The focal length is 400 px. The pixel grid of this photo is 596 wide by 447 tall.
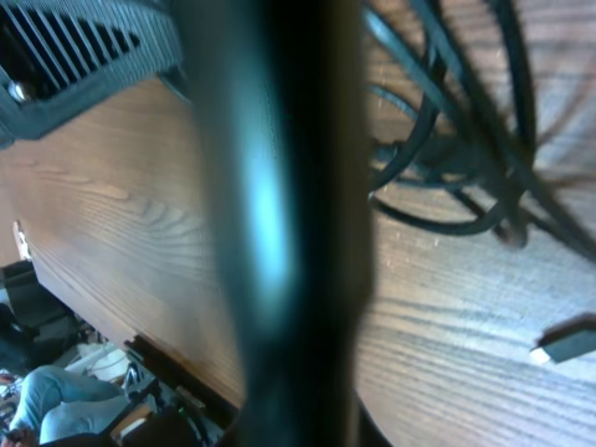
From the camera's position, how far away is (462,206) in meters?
0.190

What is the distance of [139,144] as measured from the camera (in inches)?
14.96

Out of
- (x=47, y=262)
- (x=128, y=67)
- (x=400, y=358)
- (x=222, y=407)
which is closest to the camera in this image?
(x=128, y=67)

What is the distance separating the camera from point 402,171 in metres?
0.205

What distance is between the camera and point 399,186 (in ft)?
0.687

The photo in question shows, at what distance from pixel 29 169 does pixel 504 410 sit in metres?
0.705

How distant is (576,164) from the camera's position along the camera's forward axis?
0.502 feet

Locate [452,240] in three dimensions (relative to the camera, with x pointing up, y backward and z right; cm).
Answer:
(-0.8, -19.8, 7.8)

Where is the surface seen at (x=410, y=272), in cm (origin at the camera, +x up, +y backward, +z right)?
(-2.7, -22.1, 6.3)

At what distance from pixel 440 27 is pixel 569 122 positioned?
67 millimetres

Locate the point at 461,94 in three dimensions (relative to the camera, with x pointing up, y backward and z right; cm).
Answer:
(5.7, -17.4, 7.2)

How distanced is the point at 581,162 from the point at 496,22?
0.213 ft

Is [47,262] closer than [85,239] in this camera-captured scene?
No

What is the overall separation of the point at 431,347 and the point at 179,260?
0.257m

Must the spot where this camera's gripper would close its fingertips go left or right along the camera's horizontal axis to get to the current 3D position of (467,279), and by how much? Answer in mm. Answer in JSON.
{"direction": "right", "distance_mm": 82}

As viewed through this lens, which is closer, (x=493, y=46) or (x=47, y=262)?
(x=493, y=46)

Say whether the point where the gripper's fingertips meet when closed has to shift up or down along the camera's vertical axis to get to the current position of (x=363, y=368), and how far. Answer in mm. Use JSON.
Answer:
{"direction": "down", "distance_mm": 63}

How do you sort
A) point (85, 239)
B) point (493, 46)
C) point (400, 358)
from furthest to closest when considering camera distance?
1. point (85, 239)
2. point (400, 358)
3. point (493, 46)

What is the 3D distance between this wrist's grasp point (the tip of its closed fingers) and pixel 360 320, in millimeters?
168

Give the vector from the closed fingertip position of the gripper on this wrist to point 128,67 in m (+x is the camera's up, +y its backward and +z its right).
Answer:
(0.087, -0.044, -0.061)

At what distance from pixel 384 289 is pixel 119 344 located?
1.626ft

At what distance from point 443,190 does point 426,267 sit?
0.044m

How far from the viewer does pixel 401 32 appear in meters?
0.184

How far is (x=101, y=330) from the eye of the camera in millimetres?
642

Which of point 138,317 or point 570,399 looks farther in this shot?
point 138,317

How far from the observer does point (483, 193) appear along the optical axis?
0.181m

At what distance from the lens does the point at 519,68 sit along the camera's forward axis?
0.514ft
